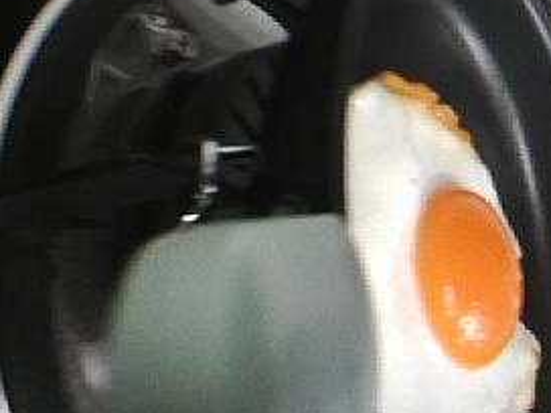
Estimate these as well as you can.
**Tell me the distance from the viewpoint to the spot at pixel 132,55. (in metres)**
Roughly 0.243 m.

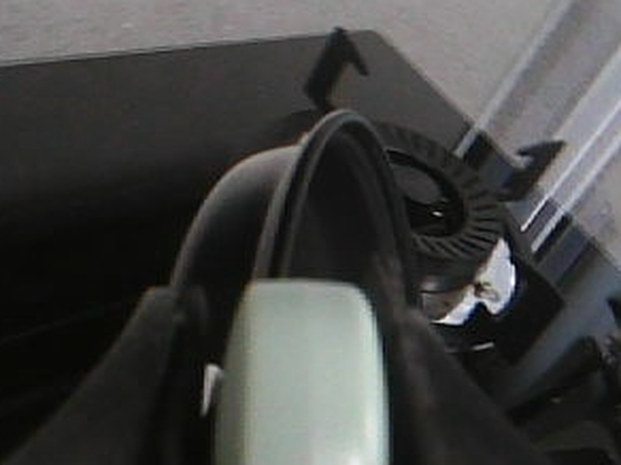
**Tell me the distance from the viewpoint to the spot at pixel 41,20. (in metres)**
Roughly 0.615 m.

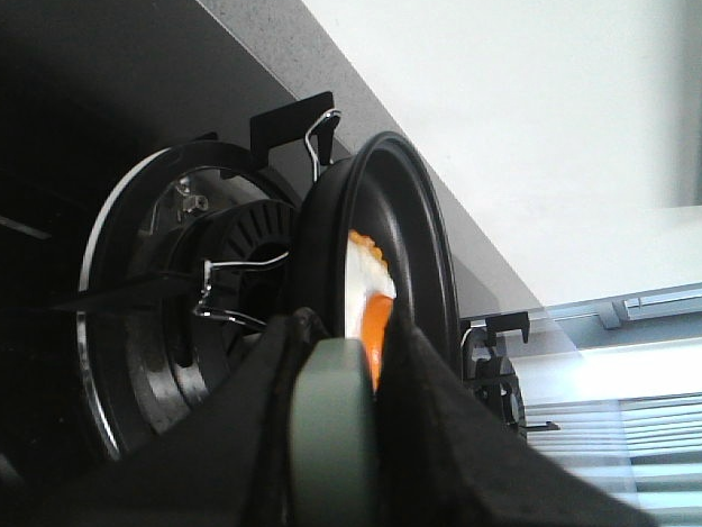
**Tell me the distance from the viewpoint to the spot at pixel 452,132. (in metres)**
Roughly 0.585 m.

